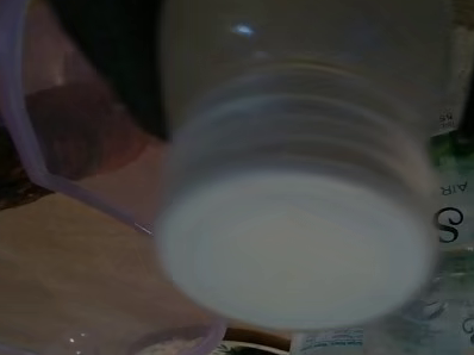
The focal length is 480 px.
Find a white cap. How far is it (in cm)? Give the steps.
Pixel: (295, 247)
Edges: (158, 247), (436, 247)
Size in pixels = 436 - 158 = 278 px
True size ≈ 4.1 cm
Depth = focal length * true size / size in pixels = 480 * 4.1 / 278 = 7.1 cm
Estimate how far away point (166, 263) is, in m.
0.075
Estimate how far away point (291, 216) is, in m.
0.065
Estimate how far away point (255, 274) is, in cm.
7.4
